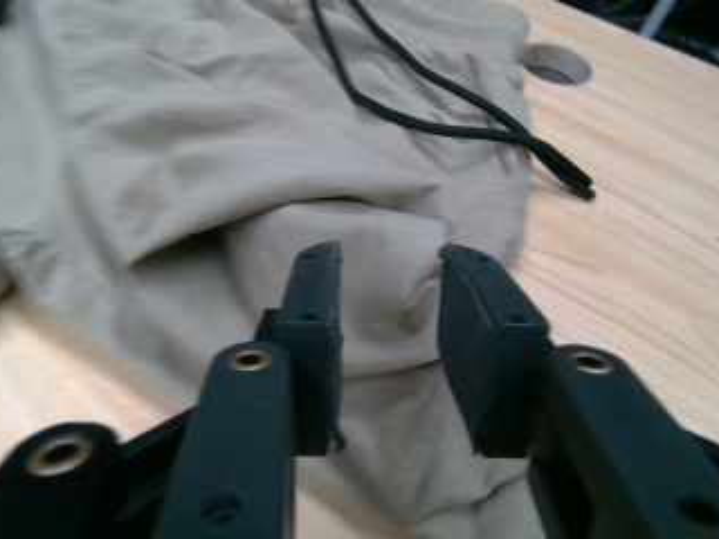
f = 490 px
How much further away from here is the drawstring at pixel (425, 124) than the bunched cloth at pixel (156, 124) in centimeters? Roughly is fine.
=> 3 centimeters
How much further away from here is pixel (508, 72) than pixel (21, 308) in centimeters? Roughly is fine.
=> 11 centimeters
How much further away from here is pixel (28, 373) than pixel (304, 342) in centimeters? Roughly is fine.
=> 10 centimeters
please estimate depth for pixel (59, 230)
Report lengths in centimeters. Roughly is fine.
=> 21 centimeters
So how far away from us is pixel (61, 403) in this picture in centimeters? Roughly is fine.
=> 17 centimeters
Check whether the distance from the camera to pixel (7, 286) exceeds 40 centimeters. Write 1 for yes and 0 for no.
=> 0
